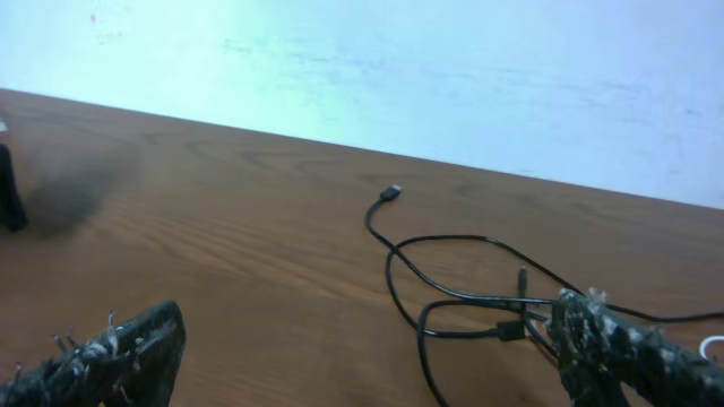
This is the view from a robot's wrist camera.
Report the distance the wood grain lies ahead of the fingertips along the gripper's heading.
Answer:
Still 0.316 metres.
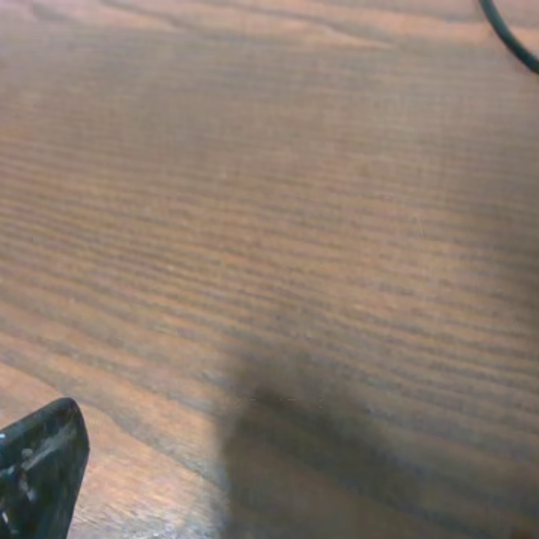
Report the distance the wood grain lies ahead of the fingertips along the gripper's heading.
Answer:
Still 0.092 metres.
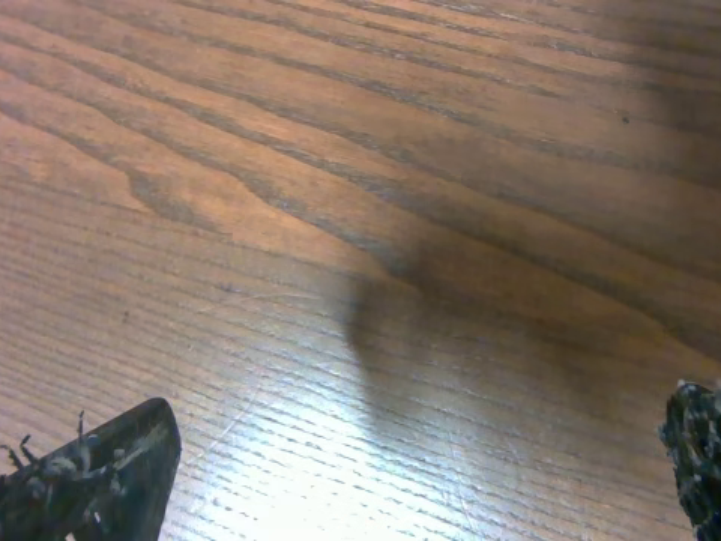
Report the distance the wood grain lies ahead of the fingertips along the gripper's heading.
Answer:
Still 0.073 metres.
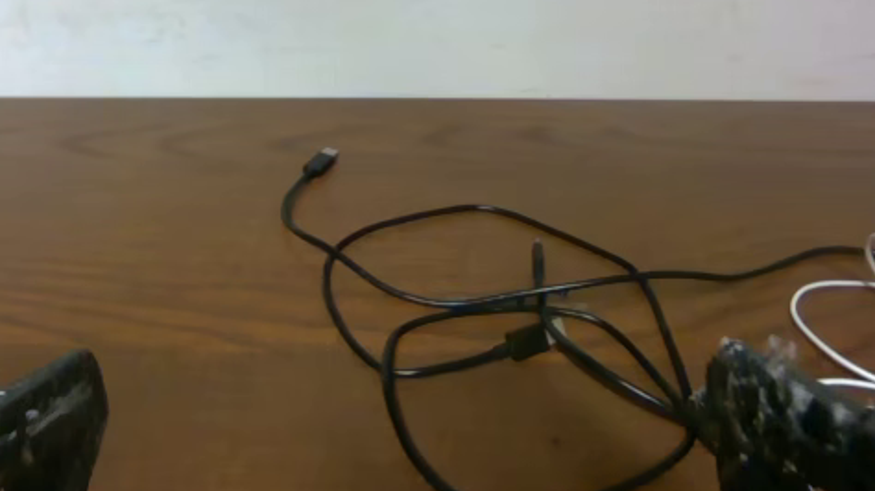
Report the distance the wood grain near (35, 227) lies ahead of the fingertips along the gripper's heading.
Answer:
Still 0.306 metres.
